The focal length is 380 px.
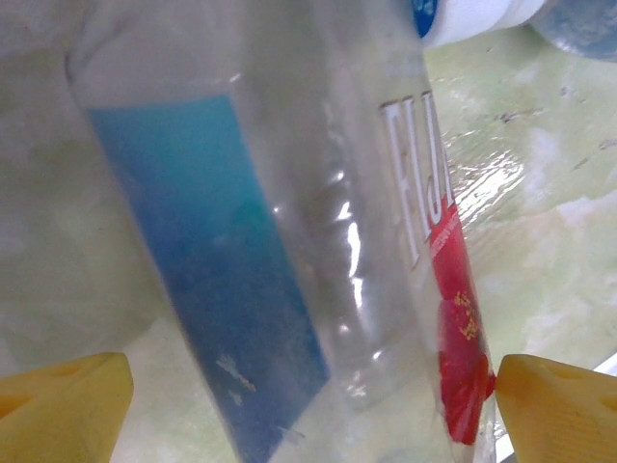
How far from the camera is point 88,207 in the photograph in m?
0.103

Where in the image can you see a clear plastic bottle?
(318,241)

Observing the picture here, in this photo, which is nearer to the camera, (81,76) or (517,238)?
(81,76)

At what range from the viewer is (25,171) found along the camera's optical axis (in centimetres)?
10.0

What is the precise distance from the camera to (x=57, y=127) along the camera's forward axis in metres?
0.099

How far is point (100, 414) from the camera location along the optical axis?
8.5 cm

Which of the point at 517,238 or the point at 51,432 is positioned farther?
the point at 517,238

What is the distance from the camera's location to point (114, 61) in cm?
9.1

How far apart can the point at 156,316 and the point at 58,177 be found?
47 millimetres

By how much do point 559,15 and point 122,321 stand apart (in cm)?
14.3

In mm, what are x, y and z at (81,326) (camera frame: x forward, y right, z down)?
(109, -66, 28)

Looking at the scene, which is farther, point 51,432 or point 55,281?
point 55,281

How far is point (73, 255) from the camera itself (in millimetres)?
105

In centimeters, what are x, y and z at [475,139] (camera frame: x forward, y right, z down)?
(11.0, 4.9, -2.7)

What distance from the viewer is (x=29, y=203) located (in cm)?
10.1

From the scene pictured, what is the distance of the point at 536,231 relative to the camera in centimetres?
11.8

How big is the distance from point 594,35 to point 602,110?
26 millimetres

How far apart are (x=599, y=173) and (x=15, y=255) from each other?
0.173 meters
